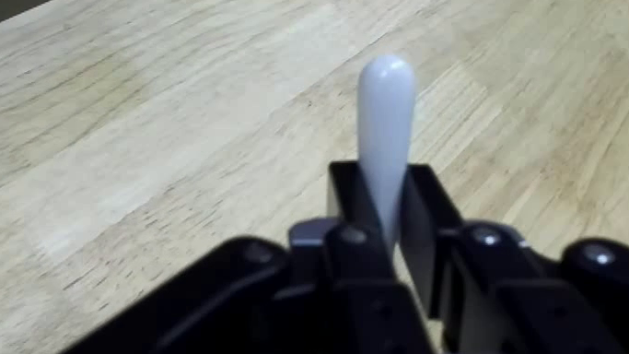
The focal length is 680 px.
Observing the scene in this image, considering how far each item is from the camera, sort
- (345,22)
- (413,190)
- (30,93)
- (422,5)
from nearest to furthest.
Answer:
1. (413,190)
2. (30,93)
3. (345,22)
4. (422,5)

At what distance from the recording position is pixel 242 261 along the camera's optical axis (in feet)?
0.388

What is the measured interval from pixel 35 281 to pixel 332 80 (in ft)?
0.781

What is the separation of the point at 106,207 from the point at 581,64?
0.436 m

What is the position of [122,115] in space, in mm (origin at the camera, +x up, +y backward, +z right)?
(36, -387, -113)

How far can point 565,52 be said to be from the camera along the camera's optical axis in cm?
60.1

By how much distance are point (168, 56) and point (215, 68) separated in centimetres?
3.1

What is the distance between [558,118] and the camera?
55.4 centimetres

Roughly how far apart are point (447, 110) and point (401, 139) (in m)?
0.359

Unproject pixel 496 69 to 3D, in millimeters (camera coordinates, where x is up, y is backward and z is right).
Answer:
(87, -549, 145)

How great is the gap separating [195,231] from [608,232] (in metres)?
0.317

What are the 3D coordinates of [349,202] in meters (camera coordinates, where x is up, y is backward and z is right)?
(-0.005, -0.149, 0.007)

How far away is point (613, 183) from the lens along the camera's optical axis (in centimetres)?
54.7

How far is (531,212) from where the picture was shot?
0.496 m

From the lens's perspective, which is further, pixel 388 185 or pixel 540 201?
pixel 540 201

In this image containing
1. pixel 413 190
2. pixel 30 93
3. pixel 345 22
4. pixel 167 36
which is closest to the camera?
pixel 413 190

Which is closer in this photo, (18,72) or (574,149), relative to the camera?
(18,72)

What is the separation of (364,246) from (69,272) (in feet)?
0.819

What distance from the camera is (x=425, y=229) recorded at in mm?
149

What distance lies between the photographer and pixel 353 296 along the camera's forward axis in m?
0.104

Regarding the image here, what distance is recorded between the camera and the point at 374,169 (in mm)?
161

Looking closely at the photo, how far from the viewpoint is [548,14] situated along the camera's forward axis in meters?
0.615
